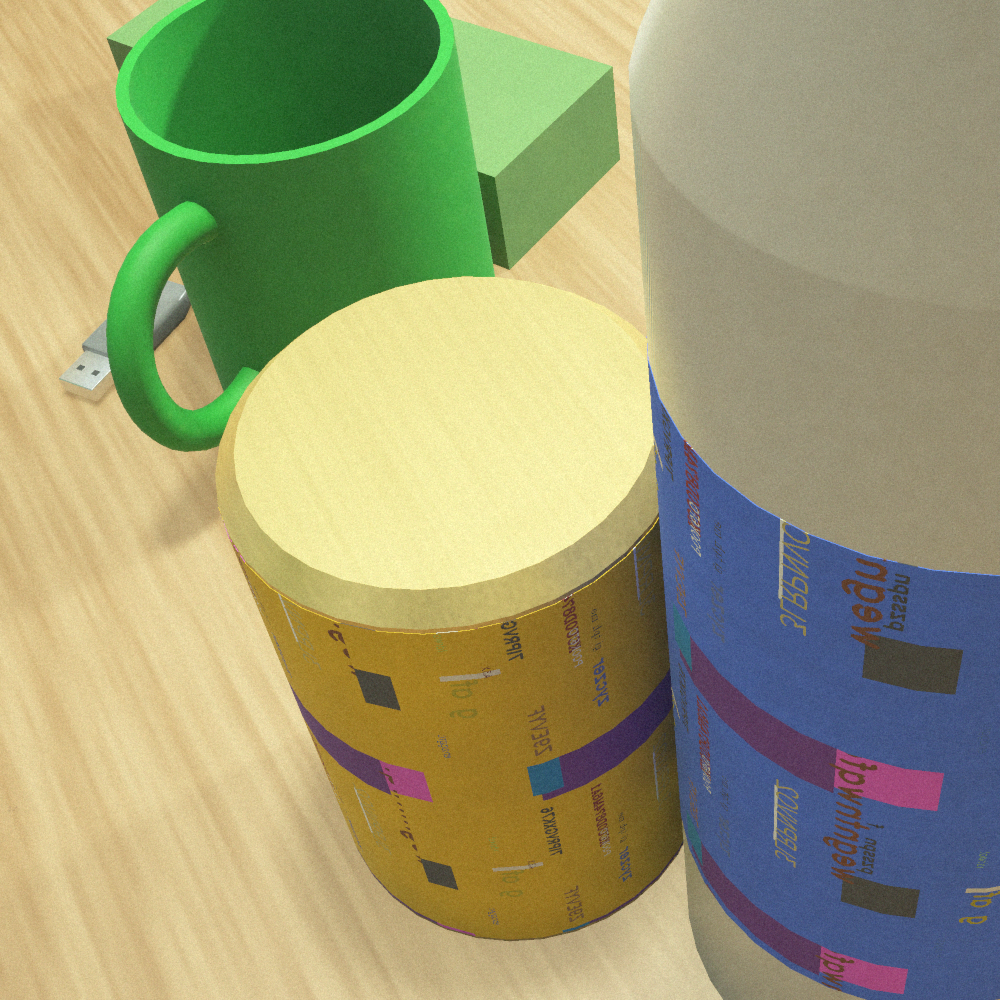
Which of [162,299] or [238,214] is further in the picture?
[162,299]

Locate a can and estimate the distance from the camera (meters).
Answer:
(470, 594), 0.213 meters

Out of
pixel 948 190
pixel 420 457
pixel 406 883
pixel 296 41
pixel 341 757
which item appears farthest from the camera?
pixel 296 41

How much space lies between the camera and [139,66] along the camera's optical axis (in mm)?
351

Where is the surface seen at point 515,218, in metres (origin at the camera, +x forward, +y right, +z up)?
(0.415, 0.004, 0.077)

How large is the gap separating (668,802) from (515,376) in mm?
90

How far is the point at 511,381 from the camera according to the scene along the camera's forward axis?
0.238 m

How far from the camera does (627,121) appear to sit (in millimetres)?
461

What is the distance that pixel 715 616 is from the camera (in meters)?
0.188

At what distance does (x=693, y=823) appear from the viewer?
0.807ft

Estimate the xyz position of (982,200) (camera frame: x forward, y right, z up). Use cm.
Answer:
(12.4, 3.9, 2.4)

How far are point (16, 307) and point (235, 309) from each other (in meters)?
0.117

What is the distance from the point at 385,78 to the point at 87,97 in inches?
6.62

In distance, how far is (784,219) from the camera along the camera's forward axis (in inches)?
5.27

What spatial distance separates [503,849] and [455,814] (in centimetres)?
1.4

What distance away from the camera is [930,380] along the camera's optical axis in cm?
13.6

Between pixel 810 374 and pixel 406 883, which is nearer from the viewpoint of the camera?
pixel 810 374

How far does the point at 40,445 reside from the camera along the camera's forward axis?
40.1 centimetres
